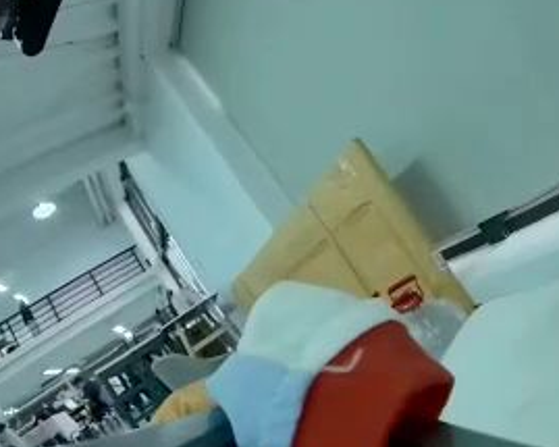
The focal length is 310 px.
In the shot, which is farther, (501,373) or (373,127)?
(373,127)

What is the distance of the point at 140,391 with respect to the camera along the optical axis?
286.6 cm

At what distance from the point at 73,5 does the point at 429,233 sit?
2.722 metres

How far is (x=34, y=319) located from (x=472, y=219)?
22.255ft

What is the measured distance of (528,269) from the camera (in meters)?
0.789

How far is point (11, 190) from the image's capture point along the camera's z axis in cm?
251.5

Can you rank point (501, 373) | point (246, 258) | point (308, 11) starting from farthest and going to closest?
point (246, 258) > point (308, 11) > point (501, 373)

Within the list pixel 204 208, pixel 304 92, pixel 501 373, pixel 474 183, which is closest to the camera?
pixel 501 373

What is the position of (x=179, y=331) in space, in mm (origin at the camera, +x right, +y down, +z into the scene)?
(-980, 1043, 2866)

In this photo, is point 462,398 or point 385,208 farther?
point 385,208

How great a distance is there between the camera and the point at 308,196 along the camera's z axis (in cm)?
144.7

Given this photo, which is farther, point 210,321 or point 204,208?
point 210,321

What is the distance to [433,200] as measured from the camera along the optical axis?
1.240 meters

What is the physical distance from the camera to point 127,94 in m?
2.723

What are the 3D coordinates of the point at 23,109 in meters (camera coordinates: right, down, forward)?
(-2.142, -0.989, 2.169)

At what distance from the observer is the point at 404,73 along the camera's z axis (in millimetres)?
1096

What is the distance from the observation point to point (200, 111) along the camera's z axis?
2142mm

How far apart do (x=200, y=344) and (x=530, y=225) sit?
284.7cm

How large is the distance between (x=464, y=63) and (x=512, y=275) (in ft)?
2.375

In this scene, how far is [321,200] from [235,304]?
202.6 cm

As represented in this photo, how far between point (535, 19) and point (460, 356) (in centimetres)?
97.5

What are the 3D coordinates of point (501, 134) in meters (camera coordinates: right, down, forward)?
(0.750, -0.317, 0.908)

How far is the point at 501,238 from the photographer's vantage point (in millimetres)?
1053
